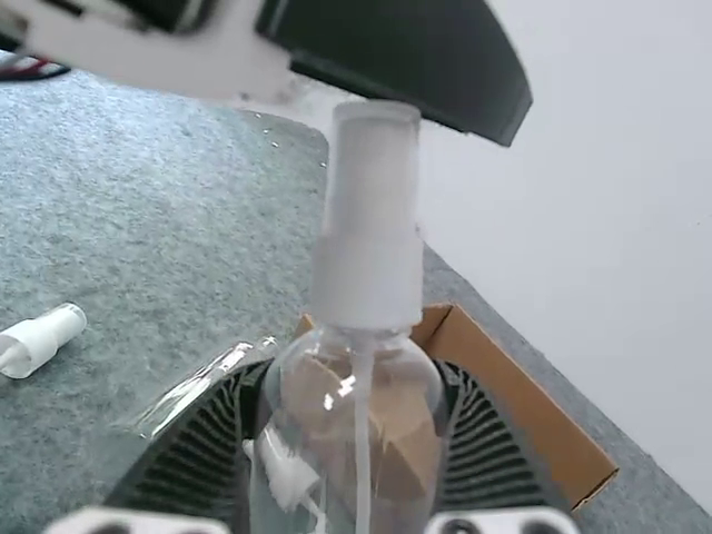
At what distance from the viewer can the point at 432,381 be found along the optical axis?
111mm

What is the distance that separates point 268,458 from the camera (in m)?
0.107

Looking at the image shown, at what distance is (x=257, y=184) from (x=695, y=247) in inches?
16.32

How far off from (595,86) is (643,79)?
0.042m

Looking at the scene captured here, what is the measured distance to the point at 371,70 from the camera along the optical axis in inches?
2.88

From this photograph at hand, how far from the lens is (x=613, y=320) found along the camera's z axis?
0.471 m

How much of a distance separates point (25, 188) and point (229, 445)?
34.5cm

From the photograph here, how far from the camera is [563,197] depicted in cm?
50.2

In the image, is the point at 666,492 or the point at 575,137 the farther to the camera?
the point at 575,137

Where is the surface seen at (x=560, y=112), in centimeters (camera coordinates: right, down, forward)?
(19.3, -15.5, 50.4)

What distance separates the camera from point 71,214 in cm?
35.2

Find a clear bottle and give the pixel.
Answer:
[356, 446]

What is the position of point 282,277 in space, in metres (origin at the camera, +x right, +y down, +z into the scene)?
(-0.070, 0.008, 0.410)

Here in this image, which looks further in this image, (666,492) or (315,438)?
(666,492)

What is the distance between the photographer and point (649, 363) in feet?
1.479

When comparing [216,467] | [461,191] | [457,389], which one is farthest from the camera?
[461,191]

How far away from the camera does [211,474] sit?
0.088 meters

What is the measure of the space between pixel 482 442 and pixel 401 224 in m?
0.044
